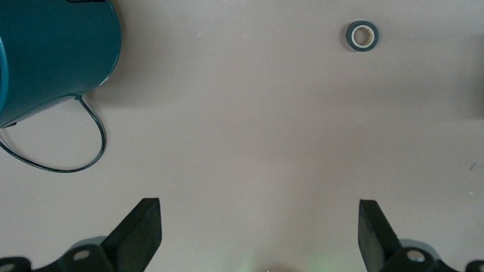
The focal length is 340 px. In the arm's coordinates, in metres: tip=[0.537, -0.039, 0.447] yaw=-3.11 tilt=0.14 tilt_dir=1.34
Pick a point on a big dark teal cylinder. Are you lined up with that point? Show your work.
Big dark teal cylinder: at (52, 42)
Going straight down, the gripper lands at: (284, 71)
Error right in the image ≈ -0.288 m
Error up in the image ≈ 0.072 m
Image right, in the arm's axes = (cos(yaw), sin(yaw)) = (cos(-3.11), sin(-3.11)) = (-1.000, -0.032)
Image up, in the arm's axes = (-sin(yaw), cos(yaw)) = (0.032, -1.000)
Move = error right × image right + error up × image up = -0.288 × (-1.000, -0.032) + 0.072 × (0.032, -1.000) = (0.290, -0.063) m
Goal = tip + move = (0.537, -0.039) + (0.290, -0.063) = (0.827, -0.102) m
Length of the move = √(0.290² + (-0.063)²) = 0.297 m
Lined up (within 0.02 m)? 0.297 ≥ 0.02, so no
